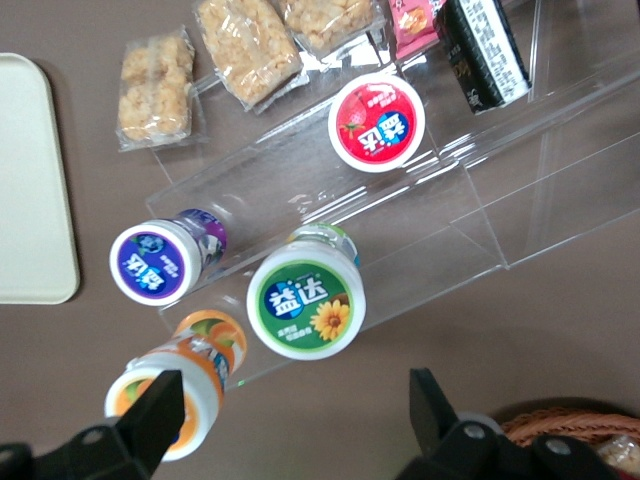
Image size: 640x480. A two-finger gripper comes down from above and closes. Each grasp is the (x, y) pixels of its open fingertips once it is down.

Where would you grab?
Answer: [[322, 97], [425, 157]]

